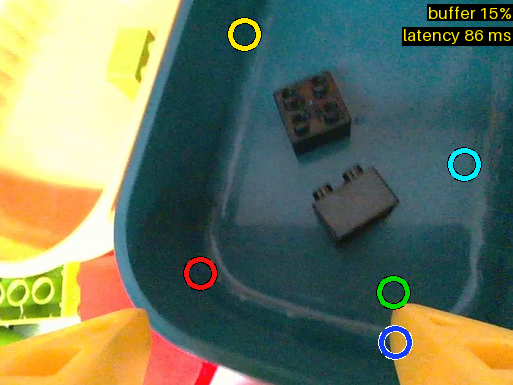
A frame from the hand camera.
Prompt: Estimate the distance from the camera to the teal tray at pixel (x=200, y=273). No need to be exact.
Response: 172 mm

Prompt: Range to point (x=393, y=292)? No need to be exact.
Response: 161 mm

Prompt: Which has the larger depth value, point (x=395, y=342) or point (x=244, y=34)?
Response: point (x=244, y=34)

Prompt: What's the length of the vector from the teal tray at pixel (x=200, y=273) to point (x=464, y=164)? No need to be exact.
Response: 142 mm

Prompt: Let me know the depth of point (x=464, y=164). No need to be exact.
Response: 168 mm

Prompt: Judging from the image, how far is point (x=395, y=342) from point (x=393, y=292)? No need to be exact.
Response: 78 mm

